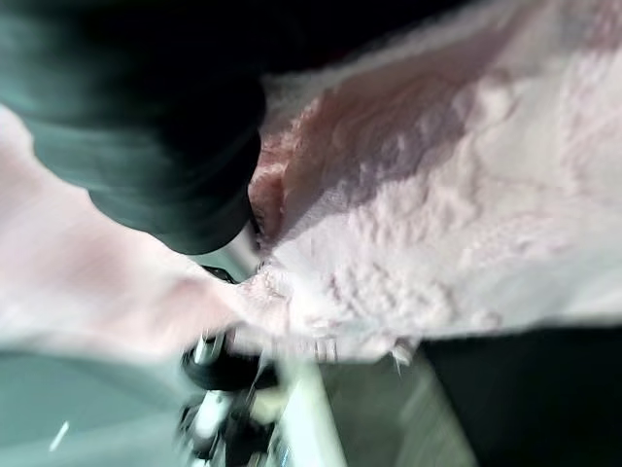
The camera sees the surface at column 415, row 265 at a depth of 14.4 cm.
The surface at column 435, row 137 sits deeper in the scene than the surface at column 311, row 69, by 2.5 cm.
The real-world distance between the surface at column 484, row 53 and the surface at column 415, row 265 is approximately 8.4 cm.
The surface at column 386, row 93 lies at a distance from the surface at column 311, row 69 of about 3.4 cm.
